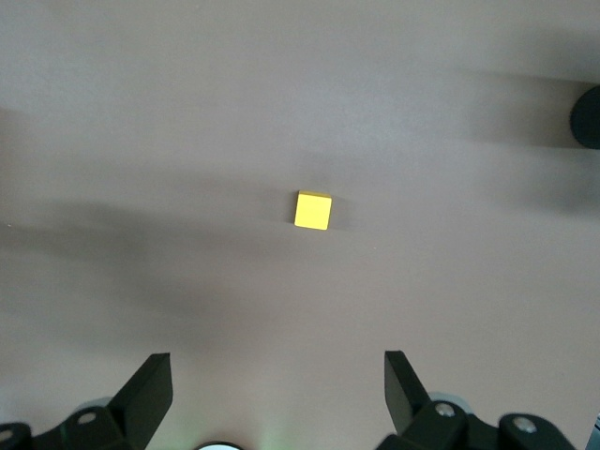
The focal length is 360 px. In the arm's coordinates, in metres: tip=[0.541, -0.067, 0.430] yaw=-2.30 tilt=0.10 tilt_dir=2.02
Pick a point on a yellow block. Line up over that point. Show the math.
Yellow block: pixel (313, 208)
Going straight down, the gripper lands at: (302, 212)
Error right in the image ≈ 0.017 m
Error up in the image ≈ 0.007 m
Image right, in the arm's axes = (cos(yaw), sin(yaw)) = (cos(-2.30), sin(-2.30)) = (-0.666, -0.746)
Image up, in the arm's axes = (-sin(yaw), cos(yaw)) = (0.746, -0.666)
Move = error right × image right + error up × image up = 0.017 × (-0.666, -0.746) + 0.007 × (0.746, -0.666) = (-0.006, -0.017) m
Goal = tip + move = (0.541, -0.067) + (-0.006, -0.017) = (0.535, -0.084) m
Distance to move = √((-0.006)² + (-0.017)²) = 0.018 m
Already lined up (within 0.02 m)? 0.018 < 0.02, so yes
